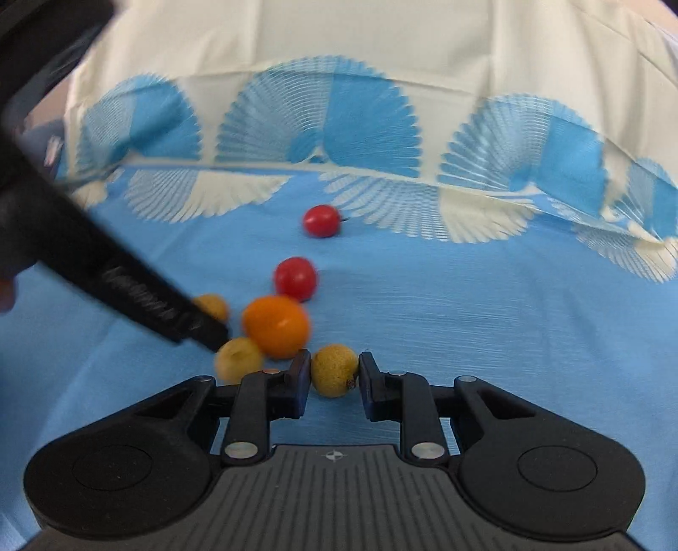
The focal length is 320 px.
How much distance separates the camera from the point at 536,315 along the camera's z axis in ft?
0.634

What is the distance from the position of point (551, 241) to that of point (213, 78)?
450 mm

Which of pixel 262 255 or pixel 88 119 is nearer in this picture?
pixel 262 255

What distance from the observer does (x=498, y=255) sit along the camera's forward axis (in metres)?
0.253

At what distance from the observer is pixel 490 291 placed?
0.707 feet

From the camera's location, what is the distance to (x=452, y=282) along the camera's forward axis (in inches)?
8.82

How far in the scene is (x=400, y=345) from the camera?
0.179 metres

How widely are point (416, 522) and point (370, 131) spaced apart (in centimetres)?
39.2

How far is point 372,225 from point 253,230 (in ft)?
0.361

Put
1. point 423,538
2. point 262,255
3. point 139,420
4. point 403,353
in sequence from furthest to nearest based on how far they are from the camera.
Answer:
point 262,255 → point 403,353 → point 139,420 → point 423,538

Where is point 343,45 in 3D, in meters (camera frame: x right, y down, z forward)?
(0.010, -0.294, 0.310)

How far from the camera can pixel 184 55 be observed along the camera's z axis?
31.4 centimetres

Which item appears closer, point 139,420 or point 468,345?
point 139,420

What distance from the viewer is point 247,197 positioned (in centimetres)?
33.6

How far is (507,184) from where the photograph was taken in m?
0.352

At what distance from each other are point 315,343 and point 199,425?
0.114 meters

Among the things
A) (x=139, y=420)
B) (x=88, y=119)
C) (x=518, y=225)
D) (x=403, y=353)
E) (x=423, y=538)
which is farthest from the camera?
(x=88, y=119)

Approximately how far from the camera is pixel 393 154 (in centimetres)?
36.7

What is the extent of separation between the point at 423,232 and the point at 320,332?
150mm

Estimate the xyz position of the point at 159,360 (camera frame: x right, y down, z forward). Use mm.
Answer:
(-107, 46, 167)

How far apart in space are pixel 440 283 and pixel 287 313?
0.116 m

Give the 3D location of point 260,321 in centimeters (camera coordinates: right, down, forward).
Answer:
(-4.0, 2.0, 16.6)
